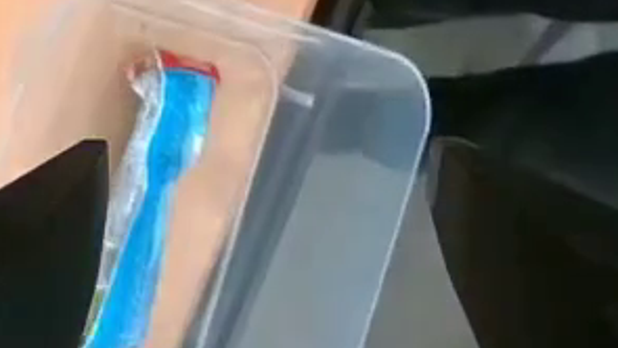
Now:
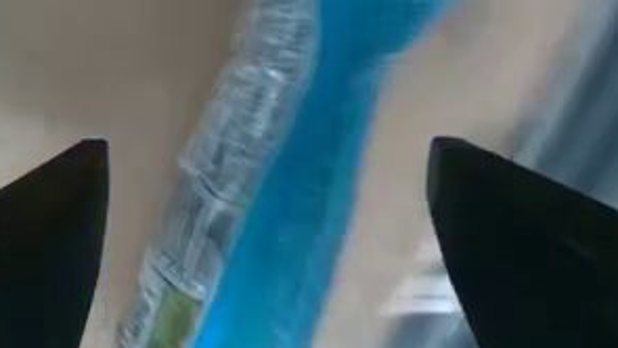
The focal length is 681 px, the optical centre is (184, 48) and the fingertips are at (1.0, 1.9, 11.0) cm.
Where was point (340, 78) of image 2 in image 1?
[156, 191]
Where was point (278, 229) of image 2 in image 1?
[135, 254]
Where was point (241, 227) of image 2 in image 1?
[122, 255]
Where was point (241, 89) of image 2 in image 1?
[120, 196]
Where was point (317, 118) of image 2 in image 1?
[148, 206]
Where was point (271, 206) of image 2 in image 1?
[133, 244]
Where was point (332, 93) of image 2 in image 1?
[153, 197]
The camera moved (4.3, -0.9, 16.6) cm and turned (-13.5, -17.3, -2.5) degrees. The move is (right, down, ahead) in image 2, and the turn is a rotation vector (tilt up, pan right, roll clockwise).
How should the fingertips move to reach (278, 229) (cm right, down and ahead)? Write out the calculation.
In image 1: (135, 254)
Lens distortion: small
With the camera's turn undone = (135, 254) rotated by (13.5, 17.3, 2.5) degrees = (337, 91)
Disparity in y = 91 - 229 = -138 px
Pixels from centre = 91 - 48 = 43 px
Depth = (focal length · move down - pixels from centre · move ahead) / disparity = (681 · (-0.9) - 43 · 16.6) / (-138) = (-612.9 - 713.8) / (-138) = -1326.7 / (-138) = 9.6 cm
Right of the camera = (x - centre x) · depth / focal length = (278 - 184) · 9.6 / 681 = 1.3 cm
Down from the camera = (y - centre y) · depth / focal length = (229 - 48) · 9.6 / 681 = 2.6 cm
From the fingertips = (right, down, depth) - fingertips = (1.3, 2.6, 9.6) - (1.0, 1.9, 11.0) = (0.3, 0.7, -1.4) cm
If I closed now, would that point be between the fingertips? yes
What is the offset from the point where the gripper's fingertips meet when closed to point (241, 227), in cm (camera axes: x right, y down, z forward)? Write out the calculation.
In image 1: (122, 255)
Lens distortion: small
With the camera's turn undone = (122, 255) rotated by (13.5, 17.3, 2.5) degrees = (324, 91)
Disparity in y = 91 - 227 = -136 px
Pixels from centre = 91 - 48 = 43 px
Depth = (focal length · move down - pixels from centre · move ahead) / disparity = (681 · (-0.9) - 43 · 16.6) / (-136) = (-612.9 - 713.8) / (-136) = -1326.7 / (-136) = 9.8 cm
Right of the camera = (x - centre x) · depth / focal length = (241 - 184) · 9.8 / 681 = 0.8 cm
Down from the camera = (y - centre y) · depth / focal length = (227 - 48) · 9.8 / 681 = 2.6 cm
From the fingertips = (right, down, depth) - fingertips = (0.8, 2.6, 9.8) - (1.0, 1.9, 11.0) = (-0.2, 0.7, -1.2) cm
If I closed now, would that point be between the fingertips? yes
